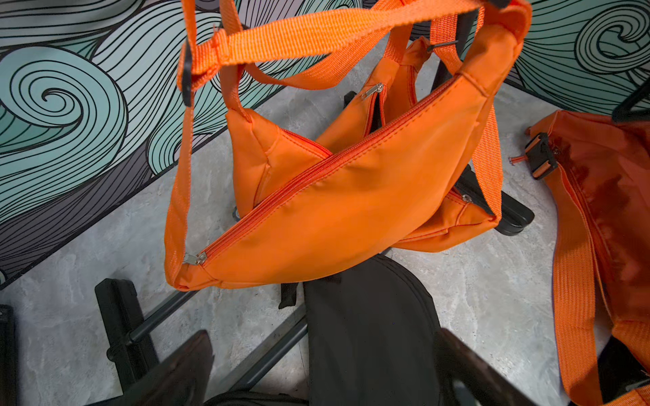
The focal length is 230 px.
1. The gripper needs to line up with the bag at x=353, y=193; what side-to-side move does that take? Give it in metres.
Right by 0.028 m
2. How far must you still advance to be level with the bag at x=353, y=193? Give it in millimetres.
119 mm
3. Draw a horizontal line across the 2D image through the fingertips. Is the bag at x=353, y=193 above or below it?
Above
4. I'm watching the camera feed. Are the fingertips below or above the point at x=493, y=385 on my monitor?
Above
